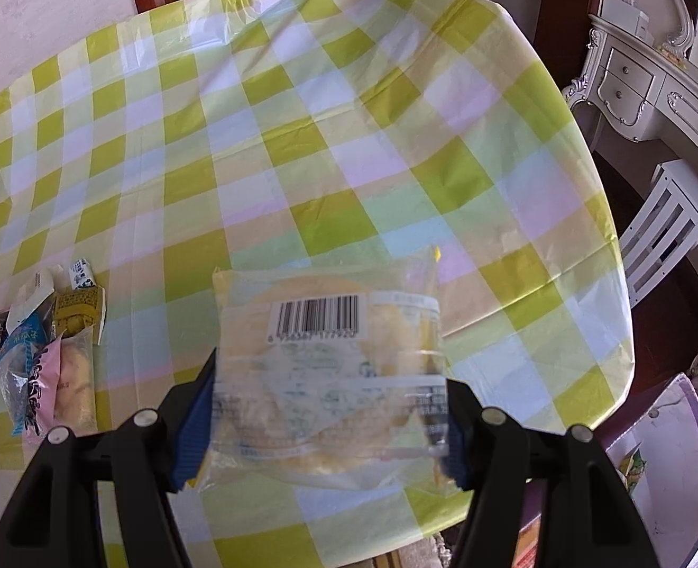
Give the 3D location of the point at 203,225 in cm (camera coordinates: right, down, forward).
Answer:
(-12.2, -4.9, 25.3)

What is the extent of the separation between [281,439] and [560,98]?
0.289 meters

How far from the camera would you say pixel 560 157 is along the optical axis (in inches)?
7.87

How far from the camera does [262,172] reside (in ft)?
0.932

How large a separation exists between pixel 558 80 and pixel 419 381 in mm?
1595

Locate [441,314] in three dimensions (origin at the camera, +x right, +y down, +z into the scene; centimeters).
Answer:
(6.2, 2.0, 21.2)

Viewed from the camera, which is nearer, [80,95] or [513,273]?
[513,273]

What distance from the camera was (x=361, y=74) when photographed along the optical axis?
31.0 cm

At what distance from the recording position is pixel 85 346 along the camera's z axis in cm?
17.1

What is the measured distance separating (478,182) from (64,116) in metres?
0.557

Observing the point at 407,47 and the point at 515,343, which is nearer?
the point at 515,343

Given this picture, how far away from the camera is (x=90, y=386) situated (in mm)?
164

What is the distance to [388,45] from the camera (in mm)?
290

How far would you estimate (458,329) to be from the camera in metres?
0.206

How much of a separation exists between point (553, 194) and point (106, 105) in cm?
54.8

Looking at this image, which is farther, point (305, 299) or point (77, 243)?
point (77, 243)

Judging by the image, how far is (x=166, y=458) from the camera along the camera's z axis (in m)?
0.063

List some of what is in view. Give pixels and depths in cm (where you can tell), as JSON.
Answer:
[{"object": "worktop", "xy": [322, 135], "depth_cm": 29.9}, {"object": "clear bagged pastry", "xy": [328, 373]}, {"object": "checked tablecloth", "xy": [269, 135], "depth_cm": 30.5}]
